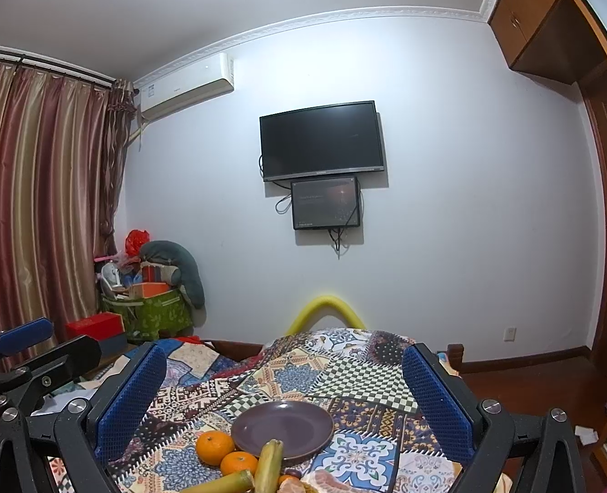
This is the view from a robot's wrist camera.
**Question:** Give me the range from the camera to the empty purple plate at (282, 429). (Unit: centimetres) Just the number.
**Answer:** 45.6

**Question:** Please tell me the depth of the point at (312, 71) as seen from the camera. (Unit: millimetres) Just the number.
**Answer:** 1624

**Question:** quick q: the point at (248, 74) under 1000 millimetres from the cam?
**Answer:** no

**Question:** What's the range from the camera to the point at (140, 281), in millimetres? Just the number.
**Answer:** 1674

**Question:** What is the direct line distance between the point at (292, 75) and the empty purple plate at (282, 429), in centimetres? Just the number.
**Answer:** 193.4

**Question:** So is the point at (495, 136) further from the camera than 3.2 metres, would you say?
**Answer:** no

